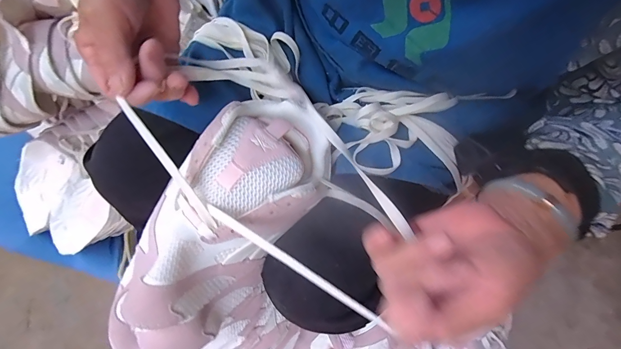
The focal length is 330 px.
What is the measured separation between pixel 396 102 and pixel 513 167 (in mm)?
146

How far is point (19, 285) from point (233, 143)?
2.565ft

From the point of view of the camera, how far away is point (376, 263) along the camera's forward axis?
22.0 cm

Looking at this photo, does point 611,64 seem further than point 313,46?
No

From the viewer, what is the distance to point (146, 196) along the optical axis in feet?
1.202

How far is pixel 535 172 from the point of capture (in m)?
0.251

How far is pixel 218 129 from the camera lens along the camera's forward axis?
0.281 meters

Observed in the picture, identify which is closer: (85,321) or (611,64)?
(611,64)

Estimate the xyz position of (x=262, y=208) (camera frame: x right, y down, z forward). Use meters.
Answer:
(-0.040, 0.028, 0.275)

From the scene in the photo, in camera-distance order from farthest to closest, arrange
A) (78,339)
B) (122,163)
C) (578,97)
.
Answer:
(78,339) → (122,163) → (578,97)

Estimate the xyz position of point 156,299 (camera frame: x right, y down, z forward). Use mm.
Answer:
(-115, 94, 248)

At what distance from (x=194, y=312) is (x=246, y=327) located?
9.2cm

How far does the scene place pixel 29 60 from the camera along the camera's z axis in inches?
20.54

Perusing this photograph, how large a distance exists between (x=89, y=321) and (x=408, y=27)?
0.841 meters

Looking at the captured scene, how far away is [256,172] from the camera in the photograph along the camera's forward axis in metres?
0.279

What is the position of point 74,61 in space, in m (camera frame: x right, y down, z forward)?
(-0.391, -0.187, 0.547)

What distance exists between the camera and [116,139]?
0.344 m

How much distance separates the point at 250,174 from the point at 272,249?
0.234 ft

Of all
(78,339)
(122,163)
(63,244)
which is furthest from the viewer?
(78,339)

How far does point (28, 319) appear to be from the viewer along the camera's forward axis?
28.18 inches

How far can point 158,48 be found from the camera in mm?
249

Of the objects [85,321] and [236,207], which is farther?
[85,321]

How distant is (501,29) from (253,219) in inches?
9.38
